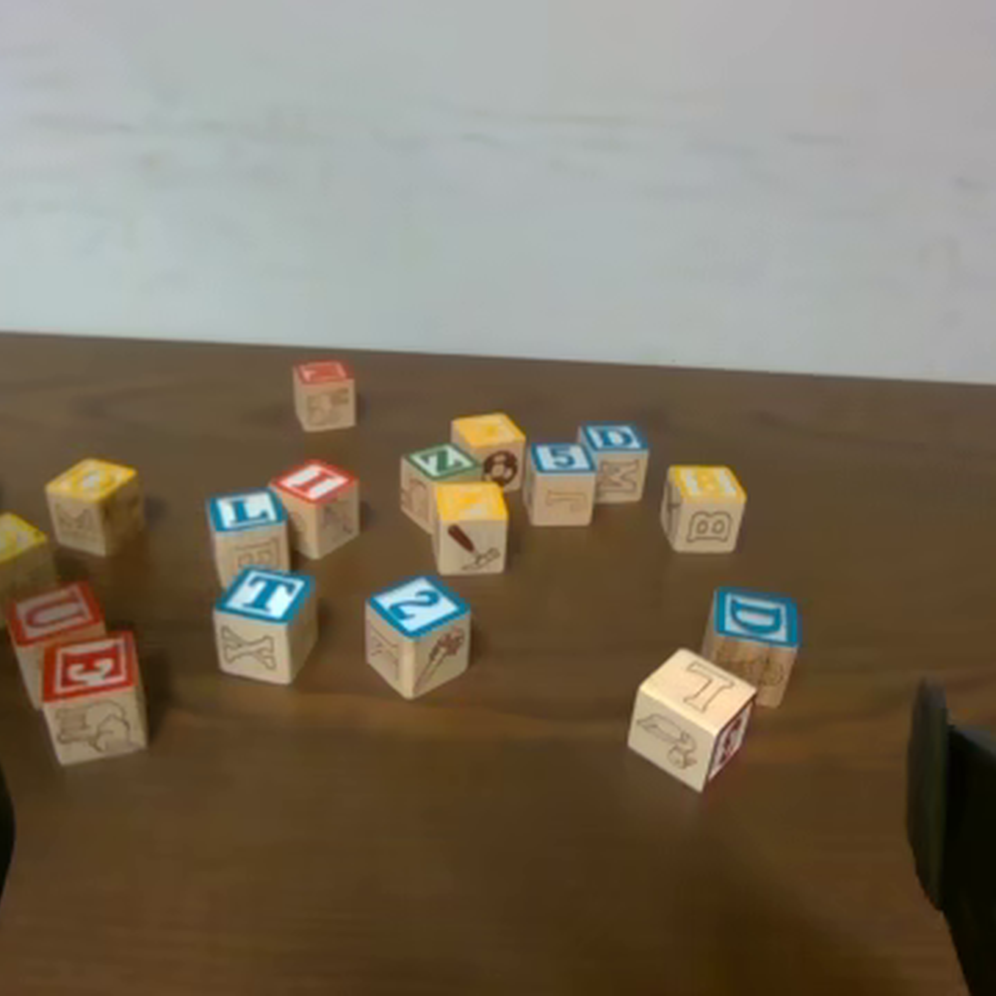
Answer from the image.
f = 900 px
**Question:** If the pale block near (701,496) were pushed directly away from the cube near (266,612), would it move to the left or right in the image?
**Answer:** Right

**Question:** If the cube near (266,612) were knocked directly away from the pale block near (701,496), would it slide toward the right or left edge of the picture?
**Answer:** Left

